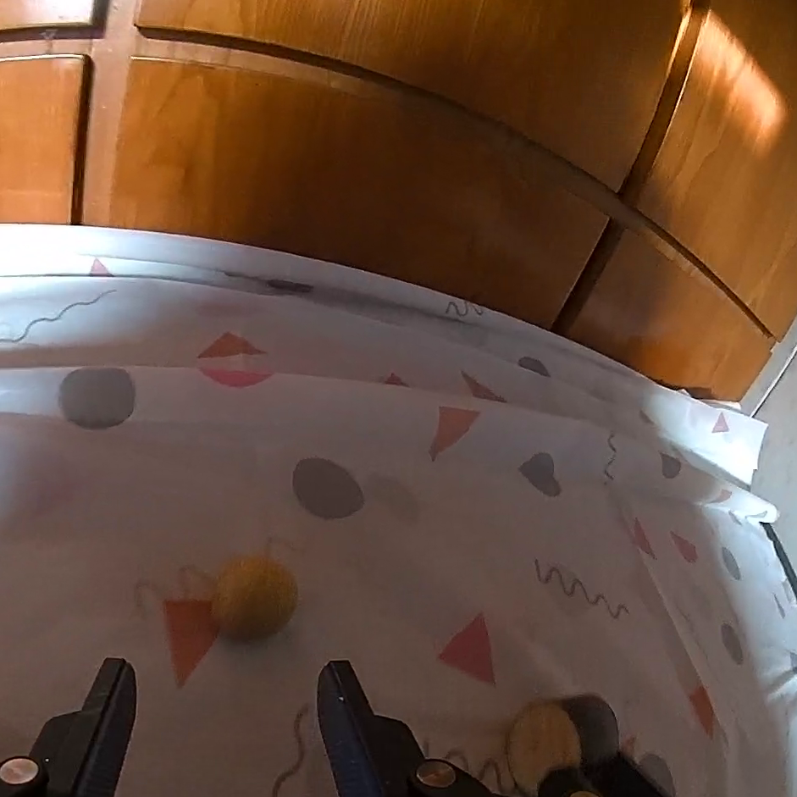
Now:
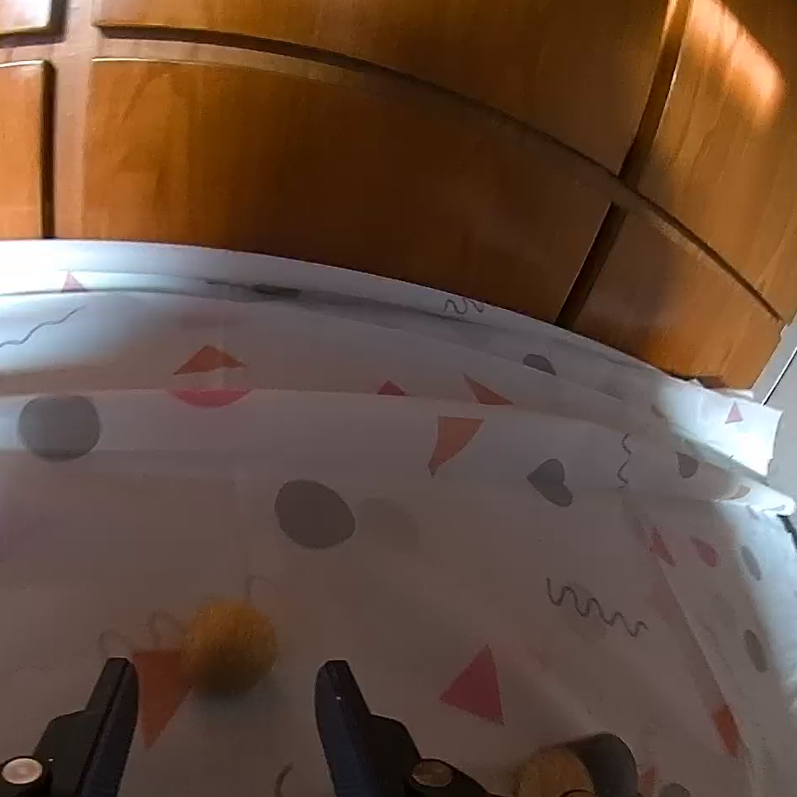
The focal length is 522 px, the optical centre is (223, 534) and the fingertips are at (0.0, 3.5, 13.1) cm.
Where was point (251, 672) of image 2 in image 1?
[275, 619]
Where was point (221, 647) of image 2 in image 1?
[250, 595]
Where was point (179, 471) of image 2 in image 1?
[206, 443]
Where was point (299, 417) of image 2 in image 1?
[316, 401]
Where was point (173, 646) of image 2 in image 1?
[202, 597]
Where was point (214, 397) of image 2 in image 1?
[239, 378]
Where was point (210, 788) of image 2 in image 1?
[236, 724]
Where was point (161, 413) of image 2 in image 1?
[190, 390]
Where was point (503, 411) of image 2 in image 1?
[499, 406]
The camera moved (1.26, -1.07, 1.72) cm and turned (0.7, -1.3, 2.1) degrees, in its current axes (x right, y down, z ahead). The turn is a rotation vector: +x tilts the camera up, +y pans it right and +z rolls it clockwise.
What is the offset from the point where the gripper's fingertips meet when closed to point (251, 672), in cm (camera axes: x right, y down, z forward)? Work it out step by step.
Same point in image 1: (275, 619)
Lens distortion: small
With the camera's turn undone = (275, 619) rotated by (-0.7, 1.3, -2.1) degrees = (290, 624)
Shift in y = 624 - 672 = -48 px
Pixels from centre = 624 - 534 = 90 px
Depth = (focal length * move down - pixels from centre * move ahead) / shift = (522 * (-1.07) - 90 * 1.72) / (-48) = (-558.54 - 154.8) / (-48) = -713.34 / (-48) = 14.9 cm
Right of the camera = (x - centre x) * depth / focal length = (251 - 223) * 14.9 / 522 = 0.8 cm
Down from the camera = (y - centre y) * depth / focal length = (672 - 534) * 14.9 / 522 = 3.9 cm
Offset = (right, down, depth) - fingertips = (0.8, 3.9, 14.9) - (0.0, 3.5, 13.1) = (0.8, 0.4, 1.8) cm
Would the fingertips close on that exact spot? no
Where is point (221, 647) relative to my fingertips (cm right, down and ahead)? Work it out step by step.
Same point in image 1: (250, 595)
Lens distortion: small
With the camera's turn undone = (250, 595) rotated by (-0.7, 1.3, -2.1) degrees = (264, 600)
Shift in y = 600 - 647 = -47 px
Pixels from centre = 600 - 534 = 66 px
Depth = (focal length * move down - pixels from centre * move ahead) / shift = (522 * (-1.07) - 66 * 1.72) / (-47) = (-558.54 - 113.52) / (-47) = -672.06 / (-47) = 14.3 cm
Right of the camera = (x - centre x) * depth / focal length = (221 - 223) * 14.3 / 522 = -0.1 cm
Down from the camera = (y - centre y) * depth / focal length = (647 - 534) * 14.3 / 522 = 3.1 cm
Offset = (right, down, depth) - fingertips = (-0.1, 3.1, 14.3) - (0.0, 3.5, 13.1) = (-0.1, -0.4, 1.2) cm
Would the fingertips close on that exact spot? maybe
